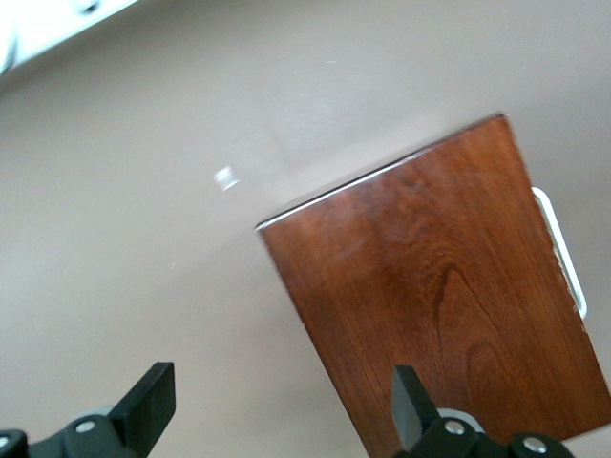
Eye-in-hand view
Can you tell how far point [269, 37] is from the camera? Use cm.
The camera is 53.0 cm from point [269, 37].
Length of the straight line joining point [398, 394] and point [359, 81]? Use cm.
About 48.4 cm, straight-line.
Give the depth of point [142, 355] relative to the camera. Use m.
Approximately 0.622 m.
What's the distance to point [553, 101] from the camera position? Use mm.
Its depth is about 526 mm.
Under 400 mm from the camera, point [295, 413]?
no
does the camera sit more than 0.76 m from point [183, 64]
no
